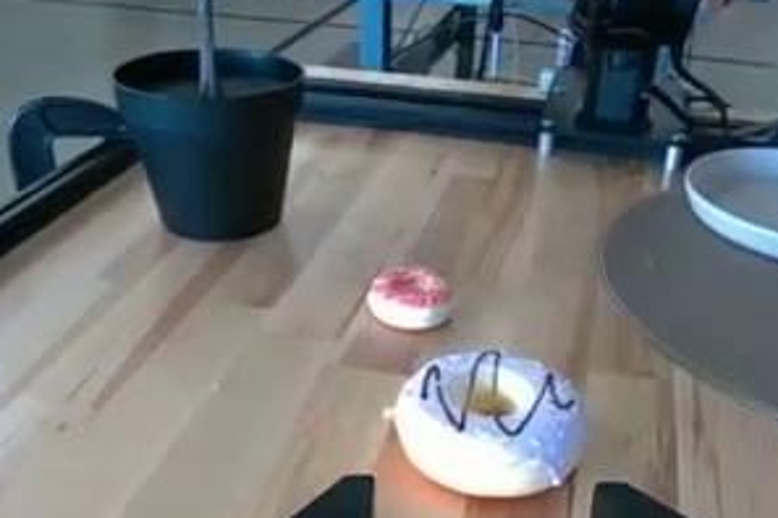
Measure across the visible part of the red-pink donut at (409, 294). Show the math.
Actual size ≈ 4.9 cm
Edges: (368, 298), (451, 298)
Size in pixels = 451 - 368 = 83 px
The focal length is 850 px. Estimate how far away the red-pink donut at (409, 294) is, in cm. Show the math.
Distance = focal length * actual size / size in pixels = 850 * 4.9 / 83 = 50.2 cm
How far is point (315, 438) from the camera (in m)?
0.406
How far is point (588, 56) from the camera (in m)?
0.714
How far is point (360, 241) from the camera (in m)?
0.588
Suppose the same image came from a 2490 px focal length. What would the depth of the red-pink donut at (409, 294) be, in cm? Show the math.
Distance = focal length * actual size / size in pixels = 2490 * 4.9 / 83 = 147.0 cm
